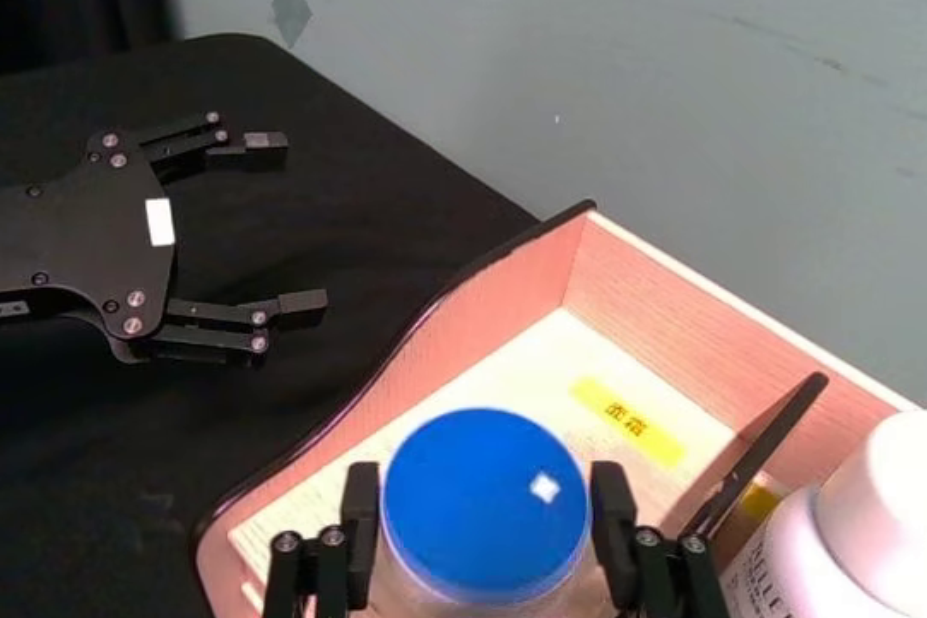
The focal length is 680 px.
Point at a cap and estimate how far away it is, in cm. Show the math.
Pixel: (909, 512)
Edges: (910, 411), (910, 615)
Size in the image = 615 - 411 = 204 px
Physical size ~ 3.9 cm
Distance = focal length * physical size / size in the image = 680 * 3.9 / 204 = 13.0 cm
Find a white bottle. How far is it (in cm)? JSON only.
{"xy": [871, 581], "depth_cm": 13.2}
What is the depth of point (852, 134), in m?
0.33
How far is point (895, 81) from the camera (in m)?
0.31
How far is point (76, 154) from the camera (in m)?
0.52
